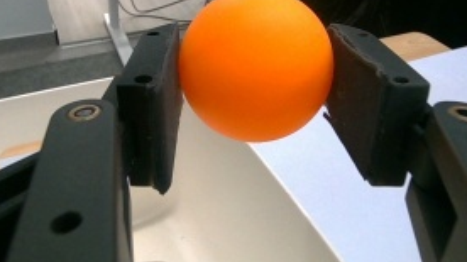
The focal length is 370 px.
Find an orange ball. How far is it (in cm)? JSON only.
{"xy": [256, 66], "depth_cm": 9.7}
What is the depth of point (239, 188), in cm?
23.2
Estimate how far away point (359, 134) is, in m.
0.093
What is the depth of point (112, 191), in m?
0.058
